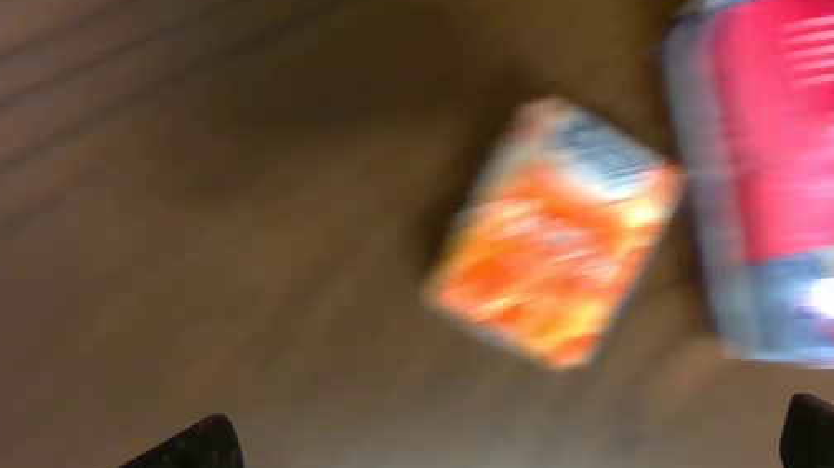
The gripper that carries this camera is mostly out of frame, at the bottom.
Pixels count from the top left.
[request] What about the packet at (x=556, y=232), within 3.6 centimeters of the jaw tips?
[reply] No
